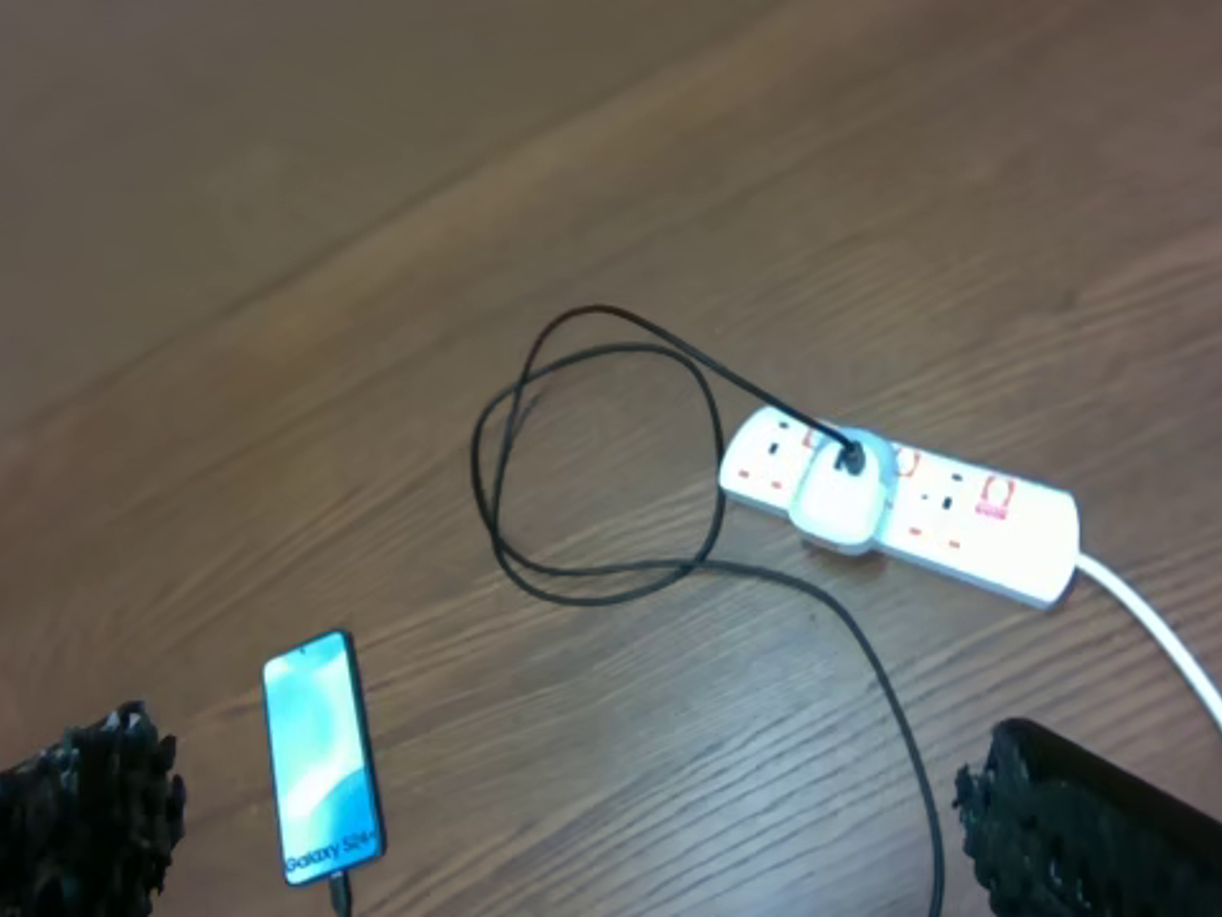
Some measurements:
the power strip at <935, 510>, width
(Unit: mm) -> 67 millimeters, roughly.
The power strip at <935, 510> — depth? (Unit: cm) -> About 48 centimeters.
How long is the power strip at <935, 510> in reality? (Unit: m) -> It's 0.21 meters long.
